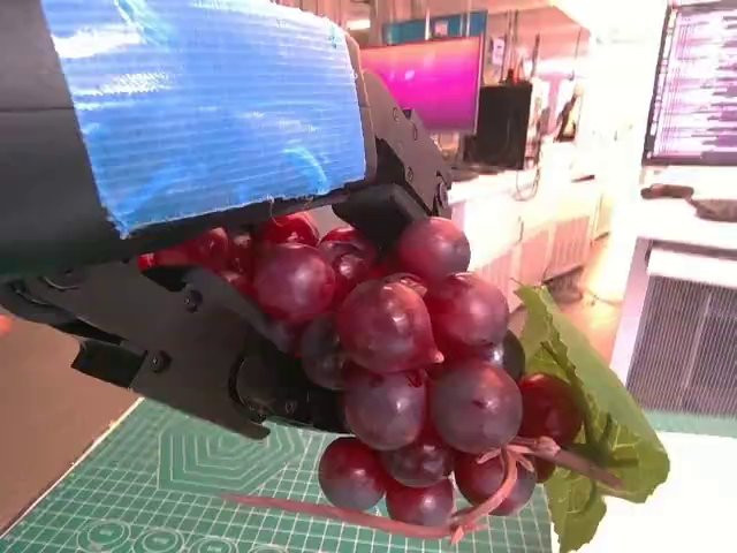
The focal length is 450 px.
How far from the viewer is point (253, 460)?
0.320 m

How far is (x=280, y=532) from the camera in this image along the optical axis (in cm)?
26.3

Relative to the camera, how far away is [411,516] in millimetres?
104

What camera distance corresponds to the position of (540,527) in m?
0.271

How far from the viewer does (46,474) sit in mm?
307

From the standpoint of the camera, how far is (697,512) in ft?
0.910

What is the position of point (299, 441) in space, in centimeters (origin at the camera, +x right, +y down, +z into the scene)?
(-5.0, 12.2, 33.9)

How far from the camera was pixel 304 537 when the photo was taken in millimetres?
260

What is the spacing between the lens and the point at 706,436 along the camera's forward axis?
0.348 m

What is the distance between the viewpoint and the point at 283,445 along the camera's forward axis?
33.6 centimetres
